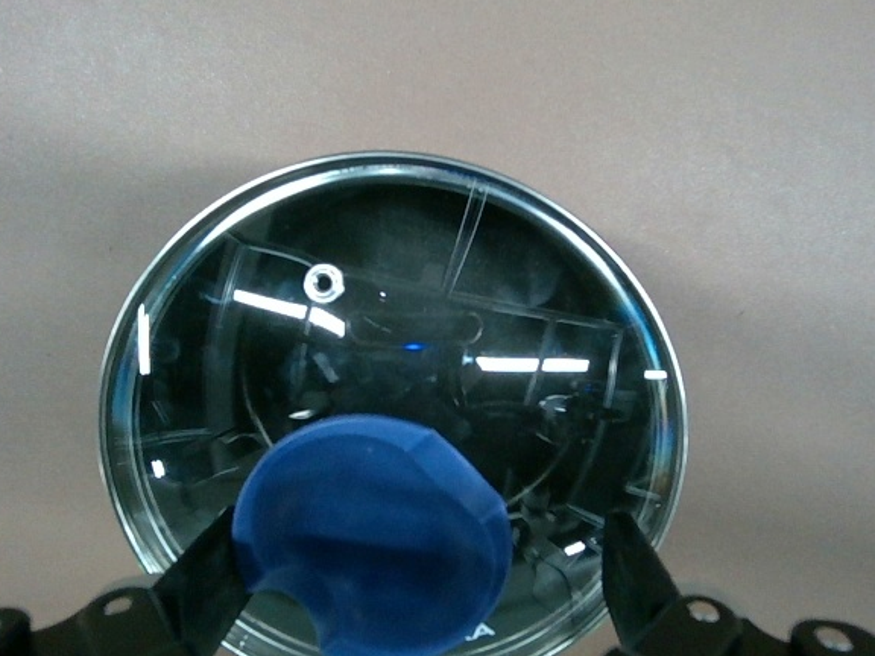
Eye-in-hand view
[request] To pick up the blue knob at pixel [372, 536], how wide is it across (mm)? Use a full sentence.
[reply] The blue knob at pixel [372, 536] has a width of 60mm.
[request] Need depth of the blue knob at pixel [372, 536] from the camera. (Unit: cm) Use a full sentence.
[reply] From the viewpoint of this photo, the blue knob at pixel [372, 536] is 12.9cm away.
